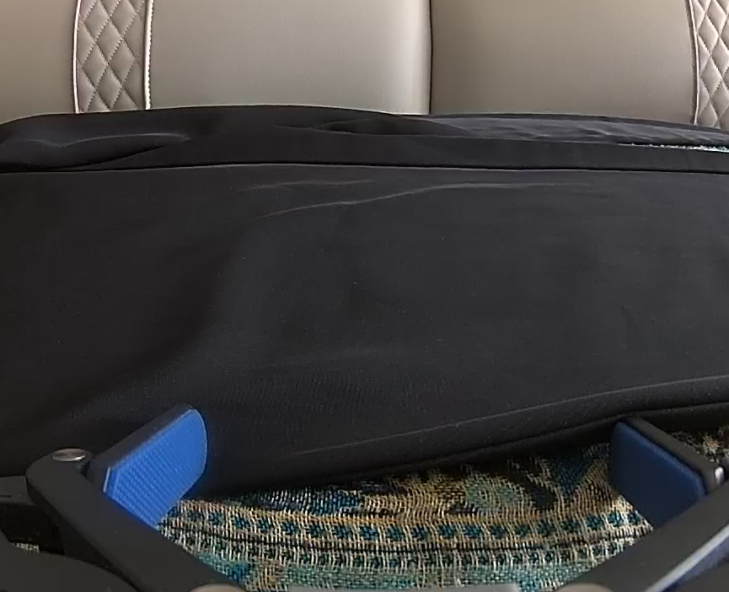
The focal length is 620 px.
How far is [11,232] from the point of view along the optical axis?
0.815 feet

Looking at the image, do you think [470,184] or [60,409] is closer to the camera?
[60,409]

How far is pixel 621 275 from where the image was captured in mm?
212

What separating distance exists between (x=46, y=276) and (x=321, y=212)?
114 millimetres

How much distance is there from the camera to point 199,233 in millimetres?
245

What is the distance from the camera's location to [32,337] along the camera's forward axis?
0.614 feet

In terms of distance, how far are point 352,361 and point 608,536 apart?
0.084 m

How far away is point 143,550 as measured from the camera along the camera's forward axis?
69mm

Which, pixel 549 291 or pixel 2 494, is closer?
pixel 2 494

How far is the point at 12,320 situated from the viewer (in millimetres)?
195

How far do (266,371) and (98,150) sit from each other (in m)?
0.210

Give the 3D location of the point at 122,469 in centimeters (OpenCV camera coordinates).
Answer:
(-4.0, 2.8, 9.5)

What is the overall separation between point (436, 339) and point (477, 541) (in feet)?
0.217

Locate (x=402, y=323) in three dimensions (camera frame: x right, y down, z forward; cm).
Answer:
(1.2, 0.8, 19.3)

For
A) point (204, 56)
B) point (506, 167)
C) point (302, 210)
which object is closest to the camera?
point (302, 210)

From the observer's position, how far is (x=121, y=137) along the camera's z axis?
32.5cm

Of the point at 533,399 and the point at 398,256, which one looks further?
the point at 398,256

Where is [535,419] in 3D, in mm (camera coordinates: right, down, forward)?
(41, 30, 148)

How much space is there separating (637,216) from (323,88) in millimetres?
436

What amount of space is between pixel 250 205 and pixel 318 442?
139 mm

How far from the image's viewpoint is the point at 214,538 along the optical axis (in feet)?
0.443

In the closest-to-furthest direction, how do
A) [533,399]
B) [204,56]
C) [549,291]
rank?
[533,399] → [549,291] → [204,56]

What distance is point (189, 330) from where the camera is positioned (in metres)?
0.190
